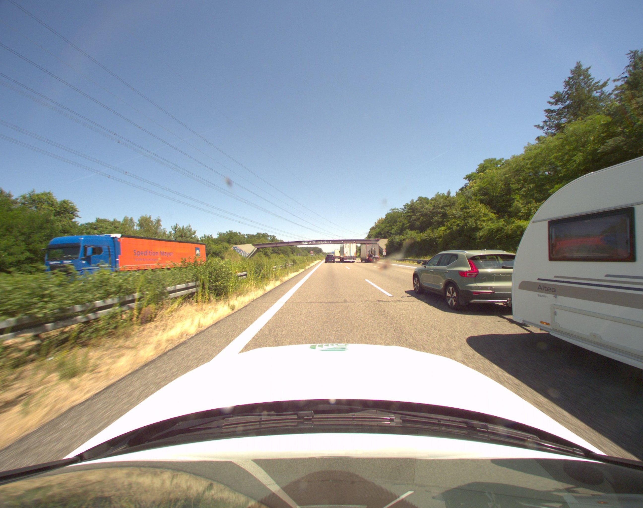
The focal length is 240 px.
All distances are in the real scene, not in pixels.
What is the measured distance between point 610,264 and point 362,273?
1714 cm

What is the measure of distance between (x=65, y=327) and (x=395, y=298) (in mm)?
7829

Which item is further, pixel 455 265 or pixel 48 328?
pixel 455 265

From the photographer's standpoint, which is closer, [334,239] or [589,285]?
[589,285]

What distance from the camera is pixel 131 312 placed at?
514 cm

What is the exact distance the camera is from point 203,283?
7.56 m

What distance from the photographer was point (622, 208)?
102 inches

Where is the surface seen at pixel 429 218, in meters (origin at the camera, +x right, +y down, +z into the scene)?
(21.25, -6.87, 49.59)

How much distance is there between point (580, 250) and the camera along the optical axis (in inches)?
119

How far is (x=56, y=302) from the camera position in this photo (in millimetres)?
3611

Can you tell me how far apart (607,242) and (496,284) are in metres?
2.42

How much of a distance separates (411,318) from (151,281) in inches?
244

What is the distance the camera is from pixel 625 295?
8.41 feet

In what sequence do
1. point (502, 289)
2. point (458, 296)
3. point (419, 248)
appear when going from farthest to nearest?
point (419, 248) → point (458, 296) → point (502, 289)

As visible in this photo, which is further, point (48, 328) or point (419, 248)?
point (419, 248)

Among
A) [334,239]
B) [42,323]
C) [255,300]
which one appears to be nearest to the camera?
[42,323]

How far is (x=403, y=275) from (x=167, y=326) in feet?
48.1

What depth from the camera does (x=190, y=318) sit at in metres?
5.67

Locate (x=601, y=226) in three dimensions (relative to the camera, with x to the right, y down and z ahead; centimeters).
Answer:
(318, -30, 277)

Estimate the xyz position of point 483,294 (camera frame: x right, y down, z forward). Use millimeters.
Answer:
(3456, 908, 5270)

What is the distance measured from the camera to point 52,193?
130ft

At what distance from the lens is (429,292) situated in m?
8.12

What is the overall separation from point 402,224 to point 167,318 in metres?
64.6
